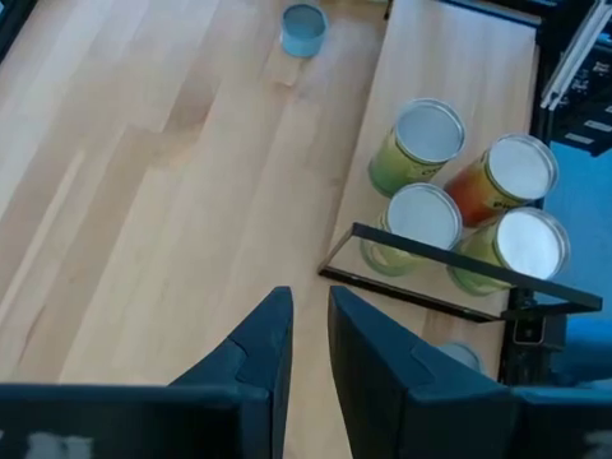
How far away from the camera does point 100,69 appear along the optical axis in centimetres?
53.2

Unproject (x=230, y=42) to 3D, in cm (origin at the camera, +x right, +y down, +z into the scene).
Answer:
(-10.8, -26.3, 57.3)

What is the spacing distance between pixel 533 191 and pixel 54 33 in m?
0.621

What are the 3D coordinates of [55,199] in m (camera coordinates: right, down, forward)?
(-0.304, -0.037, 0.474)

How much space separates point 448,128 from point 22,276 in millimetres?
487

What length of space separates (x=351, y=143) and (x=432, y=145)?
16.3 cm

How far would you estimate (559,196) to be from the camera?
1503 mm

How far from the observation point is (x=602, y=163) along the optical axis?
1.572 metres

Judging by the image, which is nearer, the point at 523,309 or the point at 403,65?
the point at 523,309

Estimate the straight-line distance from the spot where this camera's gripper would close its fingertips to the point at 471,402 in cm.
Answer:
6.8

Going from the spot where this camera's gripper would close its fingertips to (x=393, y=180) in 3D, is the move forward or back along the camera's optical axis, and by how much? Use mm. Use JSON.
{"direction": "forward", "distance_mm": 342}

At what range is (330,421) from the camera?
44.9cm

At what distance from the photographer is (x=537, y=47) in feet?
2.012

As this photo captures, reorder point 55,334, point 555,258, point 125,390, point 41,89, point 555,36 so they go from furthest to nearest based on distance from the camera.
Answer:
1. point 555,36
2. point 41,89
3. point 55,334
4. point 555,258
5. point 125,390

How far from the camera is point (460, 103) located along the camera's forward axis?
54.6cm

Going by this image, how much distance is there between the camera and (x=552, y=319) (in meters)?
0.458

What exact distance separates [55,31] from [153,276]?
376mm

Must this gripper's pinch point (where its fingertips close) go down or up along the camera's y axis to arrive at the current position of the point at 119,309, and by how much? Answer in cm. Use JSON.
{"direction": "down", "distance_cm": 7.0}

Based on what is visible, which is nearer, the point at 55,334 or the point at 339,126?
the point at 55,334

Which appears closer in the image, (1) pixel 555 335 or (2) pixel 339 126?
(1) pixel 555 335

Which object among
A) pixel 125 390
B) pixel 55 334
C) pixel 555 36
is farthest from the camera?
pixel 555 36

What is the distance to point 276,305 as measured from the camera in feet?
0.301

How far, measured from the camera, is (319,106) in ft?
1.844

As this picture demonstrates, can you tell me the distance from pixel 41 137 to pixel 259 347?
21.74 inches

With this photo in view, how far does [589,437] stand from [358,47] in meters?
0.629

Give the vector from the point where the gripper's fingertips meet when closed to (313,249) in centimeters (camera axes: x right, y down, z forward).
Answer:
(0.7, 0.4, 39.3)

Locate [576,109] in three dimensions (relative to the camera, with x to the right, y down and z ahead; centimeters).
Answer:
(44.0, -19.7, 71.3)
